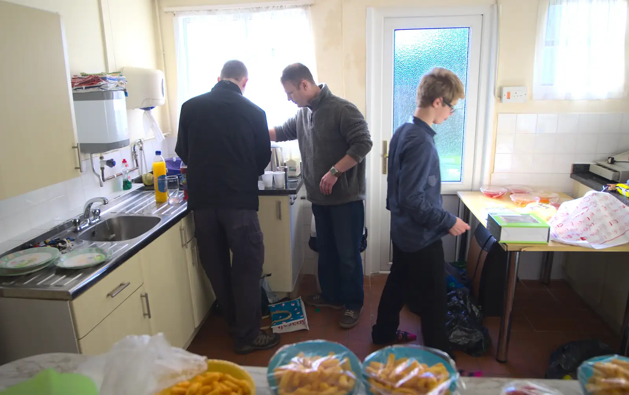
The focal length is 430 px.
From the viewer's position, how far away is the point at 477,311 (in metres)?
2.47

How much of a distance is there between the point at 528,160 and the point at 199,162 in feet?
7.31

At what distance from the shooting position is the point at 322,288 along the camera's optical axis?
2891 mm

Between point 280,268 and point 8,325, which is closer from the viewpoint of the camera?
point 8,325

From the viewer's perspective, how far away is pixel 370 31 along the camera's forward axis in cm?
292

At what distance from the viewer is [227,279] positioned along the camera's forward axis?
2465 millimetres

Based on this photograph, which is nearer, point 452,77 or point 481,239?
point 452,77

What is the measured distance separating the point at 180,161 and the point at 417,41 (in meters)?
1.88

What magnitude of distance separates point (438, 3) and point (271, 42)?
1148 mm

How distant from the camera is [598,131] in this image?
287cm

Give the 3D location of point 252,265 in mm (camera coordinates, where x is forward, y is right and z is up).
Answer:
(2311, -336, -368)

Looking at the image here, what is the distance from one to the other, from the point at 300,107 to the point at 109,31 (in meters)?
1.22

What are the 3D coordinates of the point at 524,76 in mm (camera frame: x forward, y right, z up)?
(2855, 1397, 803)

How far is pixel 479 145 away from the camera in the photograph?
3062 millimetres

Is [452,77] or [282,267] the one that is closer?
[452,77]

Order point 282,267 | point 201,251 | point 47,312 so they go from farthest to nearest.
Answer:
point 282,267 > point 201,251 > point 47,312

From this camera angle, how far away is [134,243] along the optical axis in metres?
1.84

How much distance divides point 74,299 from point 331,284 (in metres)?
1.69

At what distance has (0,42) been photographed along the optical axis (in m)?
1.40

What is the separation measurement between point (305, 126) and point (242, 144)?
57cm

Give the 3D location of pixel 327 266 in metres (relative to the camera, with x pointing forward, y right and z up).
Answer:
(2.81, 0.08, -0.45)

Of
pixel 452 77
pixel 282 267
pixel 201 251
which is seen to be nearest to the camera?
pixel 452 77

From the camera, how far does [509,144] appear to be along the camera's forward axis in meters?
2.97
